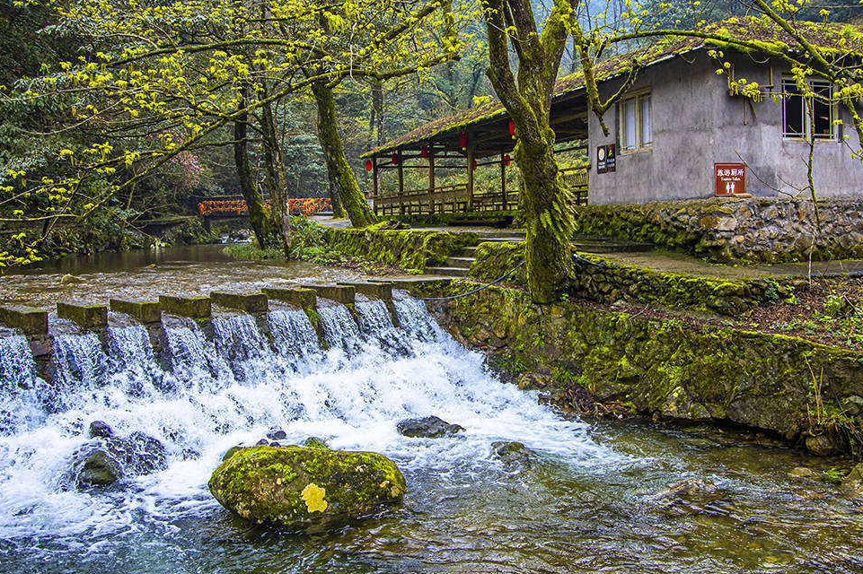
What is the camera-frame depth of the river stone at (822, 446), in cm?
652.7
